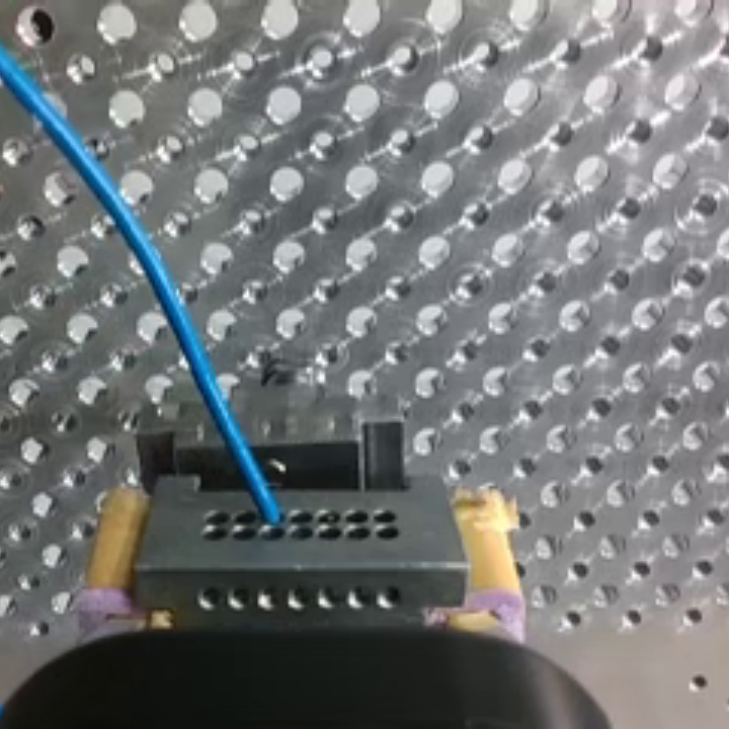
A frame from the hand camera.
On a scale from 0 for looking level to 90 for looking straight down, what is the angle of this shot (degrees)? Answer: 64°.
